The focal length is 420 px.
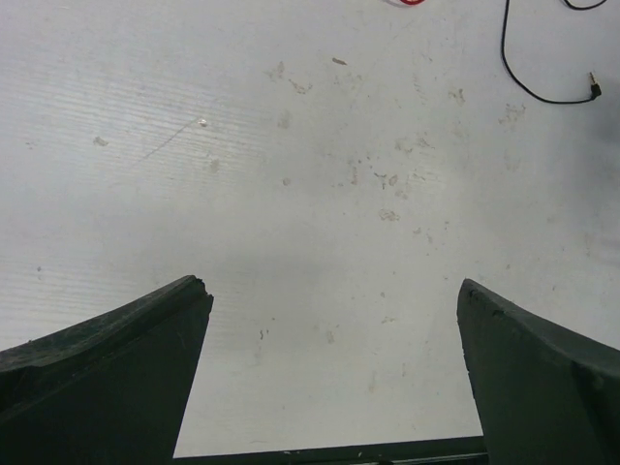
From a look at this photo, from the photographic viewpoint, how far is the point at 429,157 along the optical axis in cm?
39.0

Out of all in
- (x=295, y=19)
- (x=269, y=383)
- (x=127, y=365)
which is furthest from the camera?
(x=269, y=383)

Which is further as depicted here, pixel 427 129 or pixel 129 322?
pixel 427 129

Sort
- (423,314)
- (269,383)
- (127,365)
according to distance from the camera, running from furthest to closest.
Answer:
(423,314) → (269,383) → (127,365)

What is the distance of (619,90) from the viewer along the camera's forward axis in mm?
456

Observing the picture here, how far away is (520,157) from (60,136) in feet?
1.35

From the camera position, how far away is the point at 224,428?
0.36 meters

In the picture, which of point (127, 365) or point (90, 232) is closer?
point (127, 365)

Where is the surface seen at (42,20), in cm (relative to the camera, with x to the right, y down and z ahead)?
(-17.5, -13.9, 28.9)

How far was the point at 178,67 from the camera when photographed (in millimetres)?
317

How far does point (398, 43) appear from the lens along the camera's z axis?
14.44 inches

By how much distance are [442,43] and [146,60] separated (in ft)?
0.83

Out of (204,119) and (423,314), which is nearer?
(204,119)

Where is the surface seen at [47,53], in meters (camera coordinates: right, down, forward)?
(-0.174, -0.119, 0.292)

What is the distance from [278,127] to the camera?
0.34 metres

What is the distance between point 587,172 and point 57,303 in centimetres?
53.2

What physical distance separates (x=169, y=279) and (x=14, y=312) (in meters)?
0.10

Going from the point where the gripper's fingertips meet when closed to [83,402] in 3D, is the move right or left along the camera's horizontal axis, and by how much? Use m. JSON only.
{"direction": "left", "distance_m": 0.050}

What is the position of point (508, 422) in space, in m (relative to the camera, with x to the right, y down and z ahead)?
(0.048, 0.046, 0.096)

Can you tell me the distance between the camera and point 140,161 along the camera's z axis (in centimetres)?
31.7

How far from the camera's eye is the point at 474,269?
1.384ft

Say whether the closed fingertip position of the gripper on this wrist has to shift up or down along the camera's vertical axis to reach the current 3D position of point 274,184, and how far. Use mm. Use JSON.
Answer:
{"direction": "up", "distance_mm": 58}

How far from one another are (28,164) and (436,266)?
13.51 inches

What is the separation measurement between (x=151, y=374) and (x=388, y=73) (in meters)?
0.33

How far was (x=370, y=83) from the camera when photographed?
14.32 inches

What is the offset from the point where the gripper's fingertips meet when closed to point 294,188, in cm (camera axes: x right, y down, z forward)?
(-1.9, -5.6, 20.5)

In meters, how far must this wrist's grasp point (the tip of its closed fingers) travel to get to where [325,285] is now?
0.23
